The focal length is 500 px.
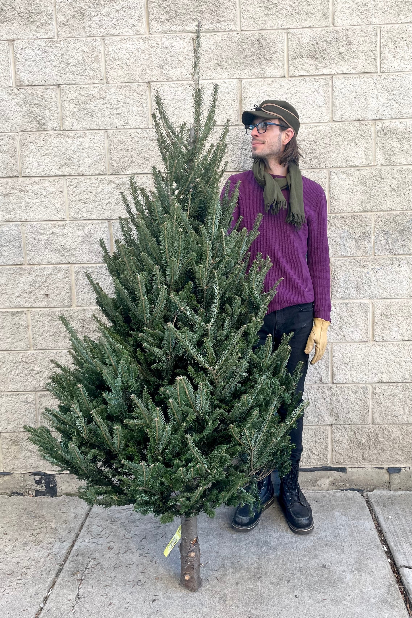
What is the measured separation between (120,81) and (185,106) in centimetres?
45

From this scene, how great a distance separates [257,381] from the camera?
83.8 inches

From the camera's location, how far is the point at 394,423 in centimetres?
344

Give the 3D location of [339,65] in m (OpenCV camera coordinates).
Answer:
(0.85, -1.55, 3.18)

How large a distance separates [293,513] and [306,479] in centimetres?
53

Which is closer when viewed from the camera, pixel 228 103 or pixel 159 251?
pixel 159 251

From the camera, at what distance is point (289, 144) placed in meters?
2.96

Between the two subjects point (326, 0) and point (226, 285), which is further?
point (326, 0)

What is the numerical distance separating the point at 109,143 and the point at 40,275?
39.4 inches

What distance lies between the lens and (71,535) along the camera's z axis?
119 inches

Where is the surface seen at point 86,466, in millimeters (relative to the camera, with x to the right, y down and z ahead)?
(-477, 630, 1995)

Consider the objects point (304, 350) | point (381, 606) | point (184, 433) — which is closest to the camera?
point (184, 433)

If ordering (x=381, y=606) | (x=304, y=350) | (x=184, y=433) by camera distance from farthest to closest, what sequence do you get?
(x=304, y=350) > (x=381, y=606) > (x=184, y=433)

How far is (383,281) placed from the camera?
10.9 ft

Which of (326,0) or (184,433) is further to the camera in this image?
(326,0)

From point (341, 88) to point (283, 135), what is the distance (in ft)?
2.08

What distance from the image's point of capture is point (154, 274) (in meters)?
2.02

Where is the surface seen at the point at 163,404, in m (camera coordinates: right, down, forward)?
(-0.18, 0.39, 2.07)

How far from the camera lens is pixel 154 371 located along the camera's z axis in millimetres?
2121

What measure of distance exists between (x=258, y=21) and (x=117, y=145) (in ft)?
3.89

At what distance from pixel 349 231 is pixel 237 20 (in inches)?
59.7

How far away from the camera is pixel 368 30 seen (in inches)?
124

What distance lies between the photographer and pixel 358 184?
3270 millimetres
